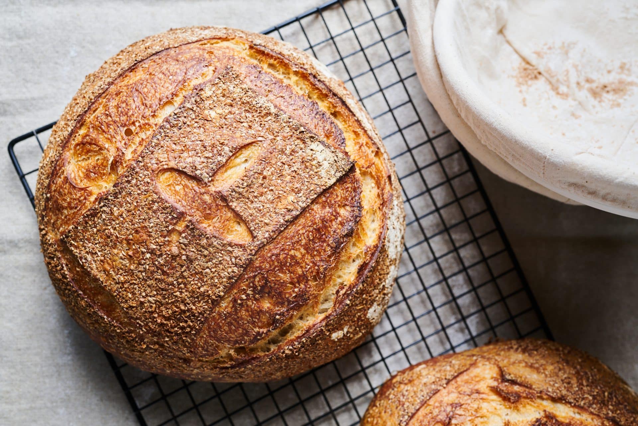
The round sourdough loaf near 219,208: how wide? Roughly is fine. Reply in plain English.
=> That'd be about 23 centimetres.
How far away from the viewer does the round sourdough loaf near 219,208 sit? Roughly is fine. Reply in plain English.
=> 42 centimetres.
